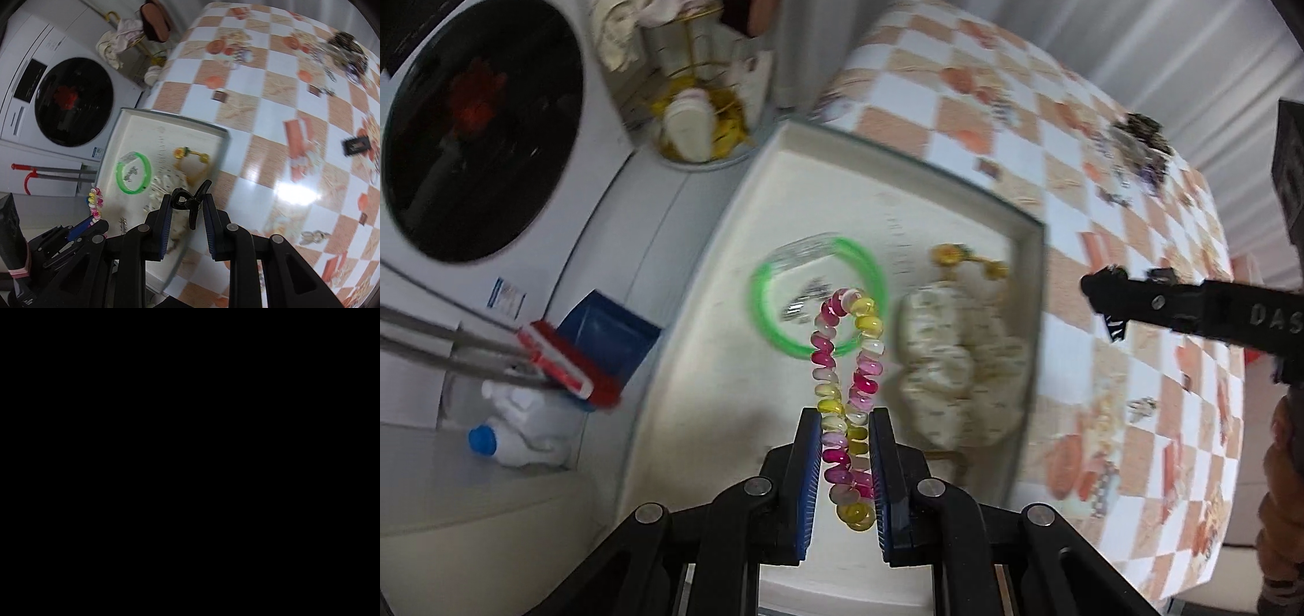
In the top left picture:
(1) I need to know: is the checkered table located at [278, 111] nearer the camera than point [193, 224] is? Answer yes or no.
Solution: no
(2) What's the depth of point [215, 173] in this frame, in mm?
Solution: roughly 217 millimeters
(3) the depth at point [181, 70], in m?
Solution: roughly 0.279 meters
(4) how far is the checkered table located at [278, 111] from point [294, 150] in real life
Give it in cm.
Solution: roughly 6.6 centimeters
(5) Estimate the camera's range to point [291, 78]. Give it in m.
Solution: roughly 0.203 meters
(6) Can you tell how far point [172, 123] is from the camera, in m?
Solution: roughly 0.254 meters
